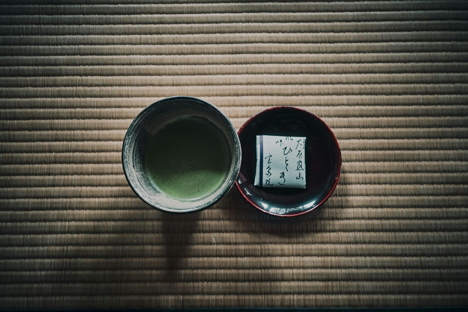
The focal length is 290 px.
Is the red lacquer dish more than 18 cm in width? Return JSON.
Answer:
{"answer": false}
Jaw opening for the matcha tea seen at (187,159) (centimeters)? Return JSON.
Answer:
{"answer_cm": 8.8}
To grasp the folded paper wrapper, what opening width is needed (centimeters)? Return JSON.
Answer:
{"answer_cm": 5.6}
